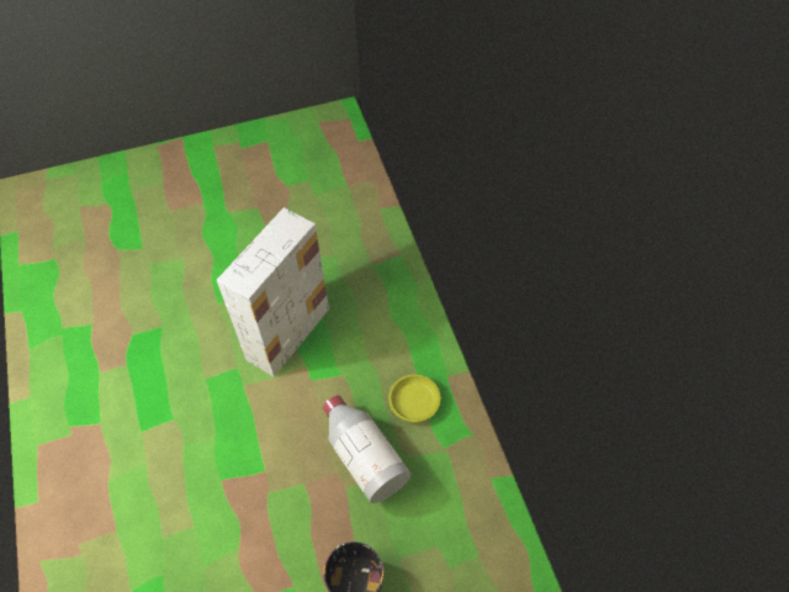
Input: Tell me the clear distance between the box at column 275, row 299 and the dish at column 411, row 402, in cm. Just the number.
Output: 15.4
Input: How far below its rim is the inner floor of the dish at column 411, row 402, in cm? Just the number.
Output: 1.2
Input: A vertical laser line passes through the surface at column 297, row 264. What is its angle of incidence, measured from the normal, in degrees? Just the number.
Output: 90
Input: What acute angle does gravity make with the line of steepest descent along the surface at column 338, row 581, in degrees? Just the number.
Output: 88
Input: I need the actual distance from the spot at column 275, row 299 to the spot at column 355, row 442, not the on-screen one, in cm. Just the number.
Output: 20.9
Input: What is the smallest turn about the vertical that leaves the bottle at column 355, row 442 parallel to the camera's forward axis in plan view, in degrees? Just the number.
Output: 33
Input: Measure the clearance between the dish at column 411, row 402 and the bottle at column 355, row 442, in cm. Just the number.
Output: 3.6
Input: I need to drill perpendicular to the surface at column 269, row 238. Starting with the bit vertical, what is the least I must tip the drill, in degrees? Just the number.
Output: 0
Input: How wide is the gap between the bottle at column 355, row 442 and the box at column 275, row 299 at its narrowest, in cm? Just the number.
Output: 9.8
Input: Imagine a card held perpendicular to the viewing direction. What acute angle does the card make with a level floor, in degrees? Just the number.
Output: 33
